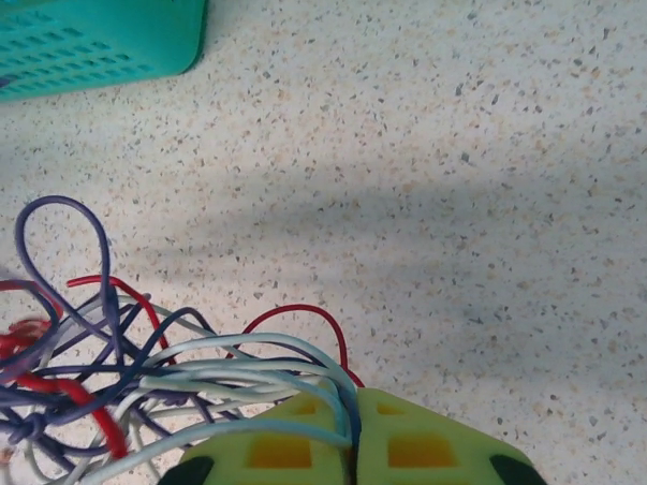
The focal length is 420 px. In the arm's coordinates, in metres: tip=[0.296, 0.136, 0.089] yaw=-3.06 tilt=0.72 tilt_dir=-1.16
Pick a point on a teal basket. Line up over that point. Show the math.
Teal basket: pixel (65, 42)
Going straight down, the gripper lands at: (406, 383)
Error right in the picture ≈ -0.135 m
Error up in the picture ≈ 0.145 m
Picture right, in the arm's axes = (cos(yaw), sin(yaw)) = (cos(-3.06), sin(-3.06)) = (-0.997, -0.082)
Picture up, in the arm's axes = (-sin(yaw), cos(yaw)) = (0.082, -0.997)
Move = error right × picture right + error up × picture up = -0.135 × (-0.997, -0.082) + 0.145 × (0.082, -0.997) = (0.146, -0.133) m
Goal = tip + move = (0.296, 0.136) + (0.146, -0.133) = (0.442, 0.003) m
Length of the move = √(0.146² + (-0.133)²) = 0.197 m
Lined up before the move (within 0.02 m)? 0.197 ≥ 0.02, so no
